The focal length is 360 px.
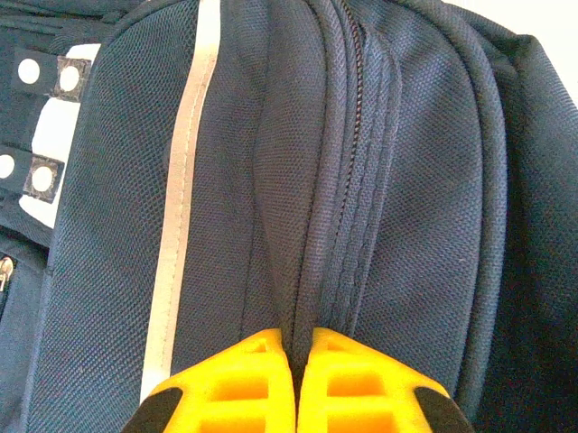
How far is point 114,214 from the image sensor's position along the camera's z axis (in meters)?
0.120

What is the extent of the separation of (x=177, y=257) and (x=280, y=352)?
5.3 cm

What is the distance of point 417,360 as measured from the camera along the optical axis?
9.0 centimetres

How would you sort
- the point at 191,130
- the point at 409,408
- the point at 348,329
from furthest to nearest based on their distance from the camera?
1. the point at 191,130
2. the point at 348,329
3. the point at 409,408

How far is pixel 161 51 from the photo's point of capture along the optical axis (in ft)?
0.404

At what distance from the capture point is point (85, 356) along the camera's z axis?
11.5 centimetres

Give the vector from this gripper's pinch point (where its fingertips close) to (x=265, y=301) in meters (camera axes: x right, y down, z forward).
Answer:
(-0.008, -0.009, 0.012)

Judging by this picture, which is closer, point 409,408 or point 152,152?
point 409,408

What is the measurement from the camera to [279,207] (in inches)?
3.47

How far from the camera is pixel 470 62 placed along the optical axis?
0.325 ft

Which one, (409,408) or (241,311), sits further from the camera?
(241,311)

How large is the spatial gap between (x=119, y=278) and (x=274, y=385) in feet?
0.250

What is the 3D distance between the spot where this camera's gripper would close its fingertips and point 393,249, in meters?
0.037

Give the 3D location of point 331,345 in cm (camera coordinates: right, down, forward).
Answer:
(1.0, 2.9, 8.0)

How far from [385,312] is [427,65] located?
0.226ft

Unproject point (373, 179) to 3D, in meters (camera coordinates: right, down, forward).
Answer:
(0.021, -0.010, 0.088)

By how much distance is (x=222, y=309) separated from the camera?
0.111m

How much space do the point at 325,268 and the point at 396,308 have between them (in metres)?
0.024

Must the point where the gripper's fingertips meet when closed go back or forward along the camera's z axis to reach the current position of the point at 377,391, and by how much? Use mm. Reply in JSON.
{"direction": "back", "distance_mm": 26}

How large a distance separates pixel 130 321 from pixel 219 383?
0.198 ft

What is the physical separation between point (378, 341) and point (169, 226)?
0.072 m

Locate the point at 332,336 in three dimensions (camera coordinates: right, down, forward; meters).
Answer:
(0.011, 0.028, 0.084)

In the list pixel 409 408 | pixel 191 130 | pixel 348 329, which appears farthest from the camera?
pixel 191 130

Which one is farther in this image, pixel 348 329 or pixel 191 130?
pixel 191 130

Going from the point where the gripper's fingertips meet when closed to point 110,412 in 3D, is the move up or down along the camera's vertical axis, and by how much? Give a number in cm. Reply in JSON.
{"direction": "down", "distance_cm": 2.8}

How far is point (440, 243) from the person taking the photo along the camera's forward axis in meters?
0.091

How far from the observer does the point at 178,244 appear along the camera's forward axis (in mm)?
115
